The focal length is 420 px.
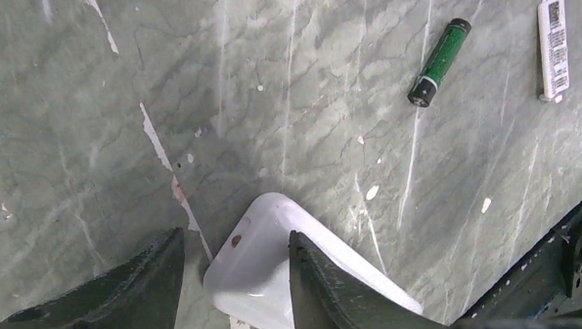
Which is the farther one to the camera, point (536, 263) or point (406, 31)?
point (536, 263)

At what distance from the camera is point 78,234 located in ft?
0.418

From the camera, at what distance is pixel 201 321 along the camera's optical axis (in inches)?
6.41

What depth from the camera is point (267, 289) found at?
0.155 meters

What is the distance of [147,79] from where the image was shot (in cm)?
13.0

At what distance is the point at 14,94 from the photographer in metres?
0.109

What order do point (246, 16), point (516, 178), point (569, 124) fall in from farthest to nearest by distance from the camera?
point (569, 124) > point (516, 178) > point (246, 16)

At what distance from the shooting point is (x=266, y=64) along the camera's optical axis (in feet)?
0.509

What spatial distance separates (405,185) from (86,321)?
7.08 inches

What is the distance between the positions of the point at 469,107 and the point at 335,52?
101mm

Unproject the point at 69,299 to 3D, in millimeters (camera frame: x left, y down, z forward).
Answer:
(45, 27, 80)

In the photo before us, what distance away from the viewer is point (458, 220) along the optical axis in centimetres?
25.7

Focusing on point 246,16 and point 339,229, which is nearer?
point 246,16

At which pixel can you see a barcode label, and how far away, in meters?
(554, 47), 0.263 meters

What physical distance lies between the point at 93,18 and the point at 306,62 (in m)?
0.078

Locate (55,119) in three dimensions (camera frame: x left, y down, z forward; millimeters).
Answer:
(68, -13, 117)

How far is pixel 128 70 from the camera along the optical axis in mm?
126

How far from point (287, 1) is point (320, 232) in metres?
0.088
